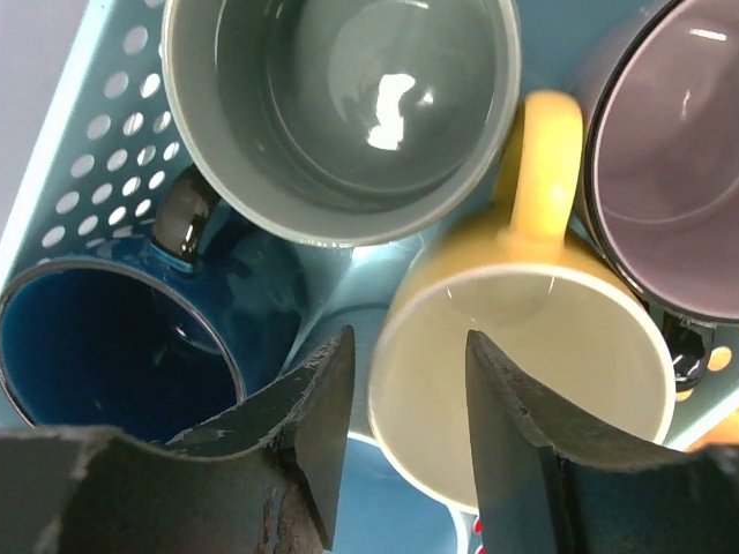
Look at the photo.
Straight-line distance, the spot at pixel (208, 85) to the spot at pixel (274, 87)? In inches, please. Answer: About 2.4 in apart.
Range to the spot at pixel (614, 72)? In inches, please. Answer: Its depth is about 4.2 in.
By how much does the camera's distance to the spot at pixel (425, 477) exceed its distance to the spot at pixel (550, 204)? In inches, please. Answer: The gap is 1.2 in.
